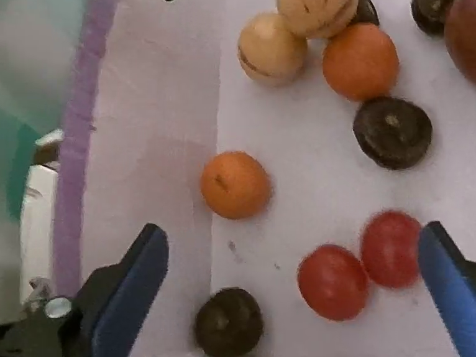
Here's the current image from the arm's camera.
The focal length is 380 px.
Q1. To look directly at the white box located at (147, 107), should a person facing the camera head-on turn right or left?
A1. Right.

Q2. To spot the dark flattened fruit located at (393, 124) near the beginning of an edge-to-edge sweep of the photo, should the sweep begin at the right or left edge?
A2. Right.

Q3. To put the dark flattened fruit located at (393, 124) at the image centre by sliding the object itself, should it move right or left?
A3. Left.

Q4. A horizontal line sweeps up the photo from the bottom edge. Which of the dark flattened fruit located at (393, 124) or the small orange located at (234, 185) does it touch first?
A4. The small orange.

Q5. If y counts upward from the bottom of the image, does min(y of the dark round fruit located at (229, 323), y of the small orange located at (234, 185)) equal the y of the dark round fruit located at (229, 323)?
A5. Yes.

